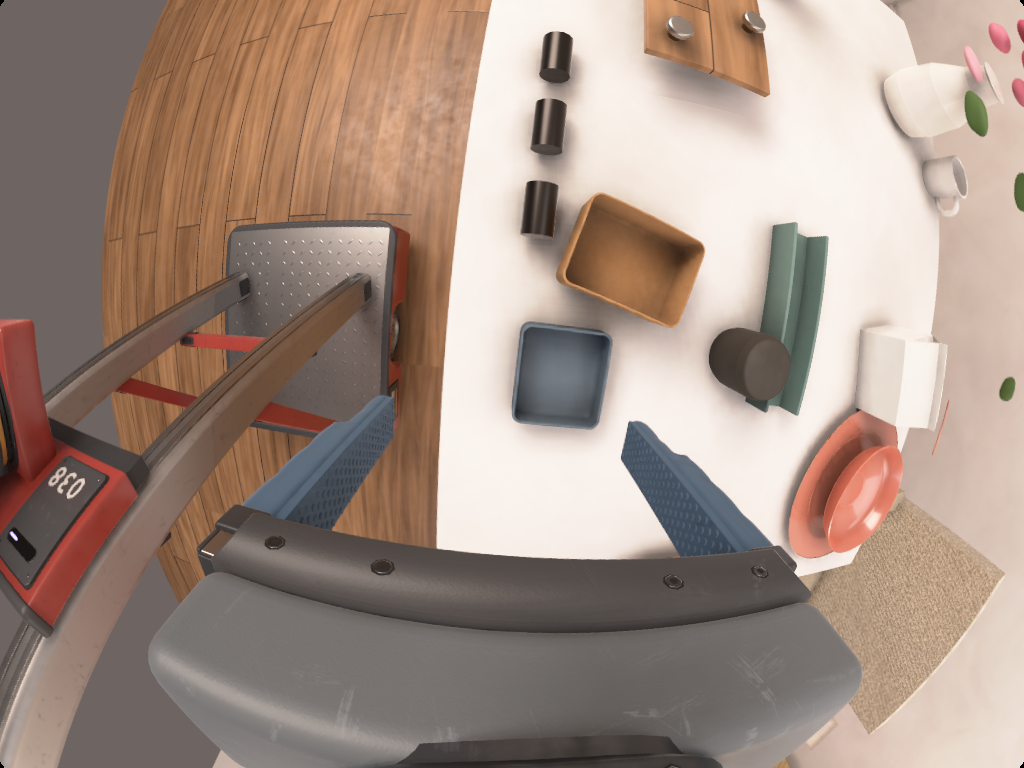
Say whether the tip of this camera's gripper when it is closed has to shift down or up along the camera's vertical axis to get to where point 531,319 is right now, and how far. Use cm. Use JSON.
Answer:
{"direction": "up", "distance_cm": 9.1}

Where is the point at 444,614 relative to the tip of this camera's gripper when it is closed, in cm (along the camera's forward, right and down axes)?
(-15.1, -1.1, 1.4)

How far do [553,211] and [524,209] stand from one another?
2.7cm

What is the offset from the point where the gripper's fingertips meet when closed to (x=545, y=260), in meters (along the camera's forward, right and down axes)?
(0.163, 0.034, -0.149)

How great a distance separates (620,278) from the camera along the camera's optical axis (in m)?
0.373

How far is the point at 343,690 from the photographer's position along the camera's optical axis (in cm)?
3.7

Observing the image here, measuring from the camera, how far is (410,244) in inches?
40.77

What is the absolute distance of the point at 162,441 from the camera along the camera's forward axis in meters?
0.294

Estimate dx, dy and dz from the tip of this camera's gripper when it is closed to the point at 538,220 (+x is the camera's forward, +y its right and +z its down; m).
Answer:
(0.122, 0.025, -0.174)

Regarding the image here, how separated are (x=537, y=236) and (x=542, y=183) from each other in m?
0.052

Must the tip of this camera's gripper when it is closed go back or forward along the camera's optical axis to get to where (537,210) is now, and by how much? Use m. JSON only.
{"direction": "forward", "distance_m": 0.119}

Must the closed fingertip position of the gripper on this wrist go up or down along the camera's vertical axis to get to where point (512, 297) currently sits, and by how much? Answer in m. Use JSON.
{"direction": "up", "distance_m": 0.112}

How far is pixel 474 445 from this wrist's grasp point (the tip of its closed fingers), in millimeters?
222

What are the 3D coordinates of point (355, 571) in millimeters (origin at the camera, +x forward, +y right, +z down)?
(62, -29, 35)

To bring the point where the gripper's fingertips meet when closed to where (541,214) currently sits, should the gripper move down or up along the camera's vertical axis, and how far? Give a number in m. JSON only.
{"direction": "up", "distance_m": 0.180}

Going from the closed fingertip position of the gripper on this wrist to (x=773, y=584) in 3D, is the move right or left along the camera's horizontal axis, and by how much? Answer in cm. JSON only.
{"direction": "right", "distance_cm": 5.9}

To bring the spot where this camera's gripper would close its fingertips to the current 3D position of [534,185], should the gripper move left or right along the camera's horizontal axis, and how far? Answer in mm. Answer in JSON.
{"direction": "right", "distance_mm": 21}

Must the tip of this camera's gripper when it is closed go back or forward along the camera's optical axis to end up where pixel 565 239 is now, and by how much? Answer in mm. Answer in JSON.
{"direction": "forward", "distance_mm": 158}

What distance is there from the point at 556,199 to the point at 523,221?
38 millimetres

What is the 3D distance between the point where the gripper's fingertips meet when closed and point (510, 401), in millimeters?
201
